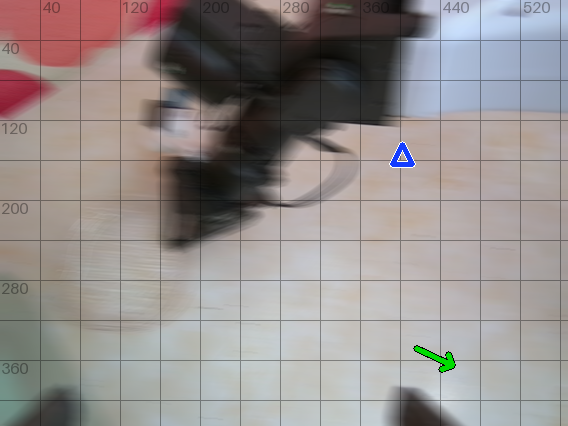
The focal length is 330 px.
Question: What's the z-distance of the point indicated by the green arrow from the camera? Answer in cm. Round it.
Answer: 38

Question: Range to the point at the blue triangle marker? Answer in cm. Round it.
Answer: 48

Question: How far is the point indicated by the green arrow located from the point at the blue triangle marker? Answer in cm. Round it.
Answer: 25

